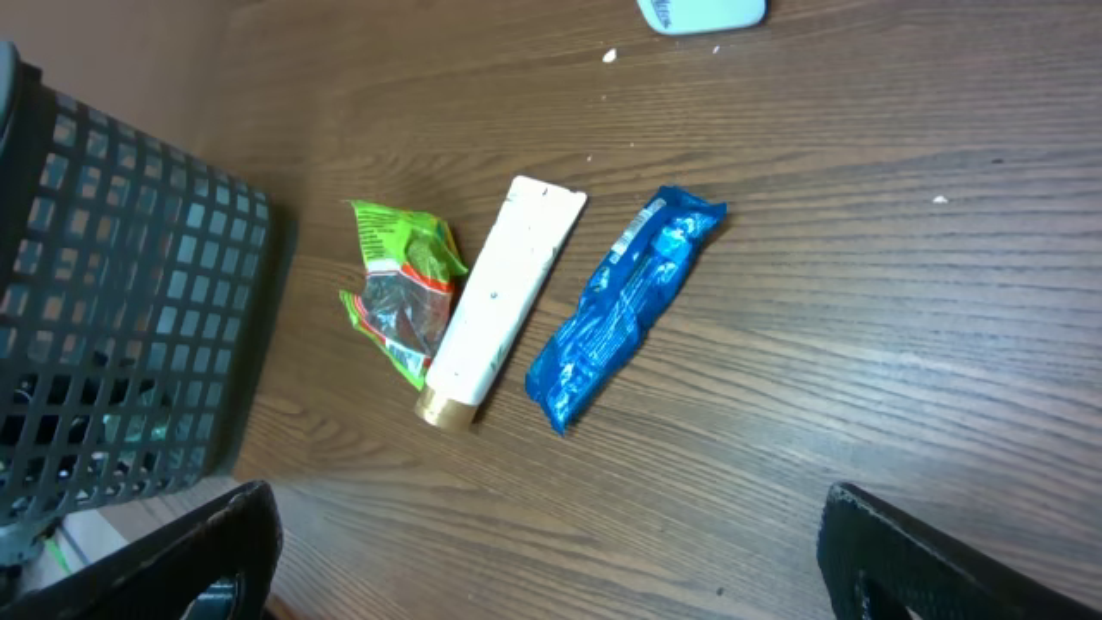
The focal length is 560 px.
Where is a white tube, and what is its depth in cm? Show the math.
Location: (541, 207)
Opposite edges: (430, 423), (553, 184)
Apparent size = sqrt((553 - 430)**2 + (423 - 184)**2) = 269 px
Physical size ~ 21.6 cm
Depth = focal length * physical size / apparent size = 560 * 21.6 / 269 = 45.0 cm
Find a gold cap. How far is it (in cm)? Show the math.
Location: (450, 414)
Opposite edges: (417, 400), (471, 423)
Apparent size = sqrt((471 - 417)**2 + (423 - 400)**2) = 59 px
Physical size ~ 4.6 cm
Depth = focal length * physical size / apparent size = 560 * 4.6 / 59 = 43.7 cm
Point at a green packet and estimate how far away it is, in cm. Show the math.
Location: (400, 310)
Opposite edges: (386, 354), (413, 212)
Apparent size = sqrt((413 - 386)**2 + (354 - 212)**2) = 145 px
Physical size ~ 12.8 cm
Depth = focal length * physical size / apparent size = 560 * 12.8 / 145 = 49.4 cm
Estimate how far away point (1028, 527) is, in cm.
26.9
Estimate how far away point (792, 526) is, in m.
0.324
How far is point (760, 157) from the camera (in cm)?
37.7
